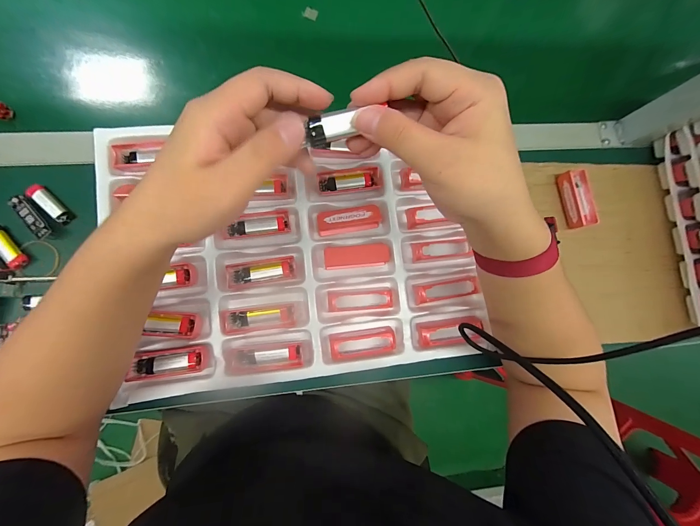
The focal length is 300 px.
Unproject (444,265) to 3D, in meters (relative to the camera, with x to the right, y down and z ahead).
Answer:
(0.120, 0.003, 0.376)

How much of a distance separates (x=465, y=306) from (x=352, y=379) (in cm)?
18.1

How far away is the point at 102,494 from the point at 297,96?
136.0 cm

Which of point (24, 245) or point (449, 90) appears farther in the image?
point (24, 245)

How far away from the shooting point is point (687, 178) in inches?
16.56

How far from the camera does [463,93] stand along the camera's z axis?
177 mm

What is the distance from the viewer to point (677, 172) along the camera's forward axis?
432 mm

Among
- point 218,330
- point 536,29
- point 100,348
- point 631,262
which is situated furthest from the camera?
point 536,29

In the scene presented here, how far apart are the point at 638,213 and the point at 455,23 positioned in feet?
1.983

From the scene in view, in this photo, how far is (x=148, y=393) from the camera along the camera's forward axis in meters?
0.321

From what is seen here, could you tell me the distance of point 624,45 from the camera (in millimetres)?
1031

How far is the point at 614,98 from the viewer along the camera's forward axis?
3.674 feet

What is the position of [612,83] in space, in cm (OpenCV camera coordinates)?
(98.6, -67.4, 111.1)

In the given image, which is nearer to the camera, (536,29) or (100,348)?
(100,348)

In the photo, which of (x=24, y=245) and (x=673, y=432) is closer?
(x=24, y=245)

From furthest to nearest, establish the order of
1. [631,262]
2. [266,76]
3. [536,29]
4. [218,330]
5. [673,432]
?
[536,29]
[673,432]
[631,262]
[218,330]
[266,76]

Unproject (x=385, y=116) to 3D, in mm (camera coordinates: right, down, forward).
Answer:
(22, -91, 184)

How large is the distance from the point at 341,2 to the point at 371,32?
0.101m

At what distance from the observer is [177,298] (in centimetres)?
34.0

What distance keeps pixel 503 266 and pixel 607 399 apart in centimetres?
20.4

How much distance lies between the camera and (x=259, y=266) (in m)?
0.353

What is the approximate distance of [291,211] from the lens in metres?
0.367

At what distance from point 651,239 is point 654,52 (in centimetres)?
97.6
